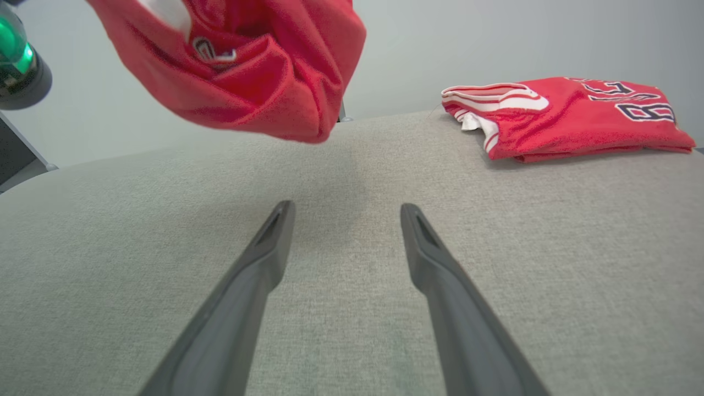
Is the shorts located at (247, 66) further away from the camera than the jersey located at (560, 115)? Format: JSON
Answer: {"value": false}
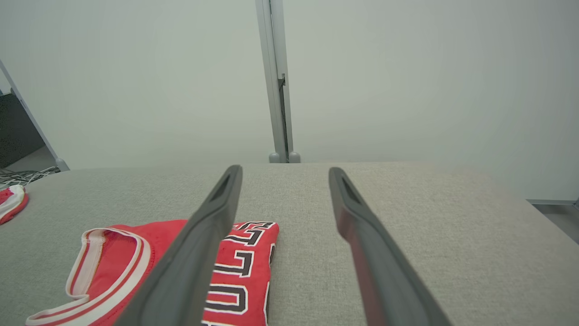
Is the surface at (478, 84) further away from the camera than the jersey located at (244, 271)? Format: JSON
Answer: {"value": true}
